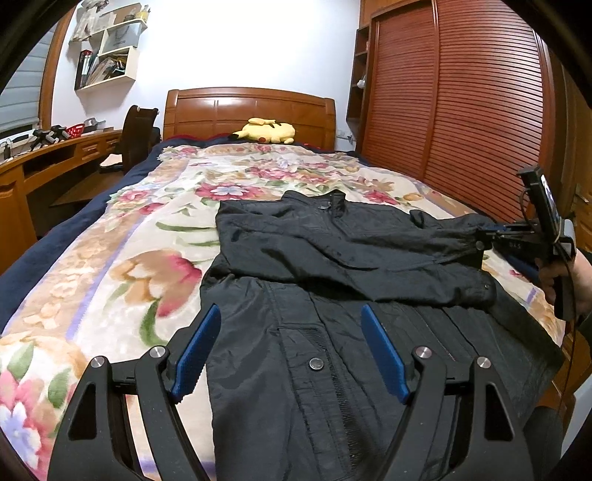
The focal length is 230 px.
Let me know the depth of the point at 181,145. Use meters. Leave out the unit.

1.3

Let me know the depth of the point at 291,130. Use meters. Leave out the unit.

1.5

Let me know the depth of the point at 369,109. Use meters. Leave out the unit.

1.4

Let me know the depth of the point at 181,94. Use meters. Leave out the unit.

1.3

Let me know the depth of the point at 116,204. Use meters. Leave out the unit.

0.5

Let me know the depth of the point at 114,199. Use meters. Leave out the unit.

0.5

Can you estimate how far the point at 181,94 is from the point at 369,109? Use meters. Leave out the unit.

1.4

Is the point at 419,127 in excess of 0.6 m from the lens? Answer yes or no.

yes

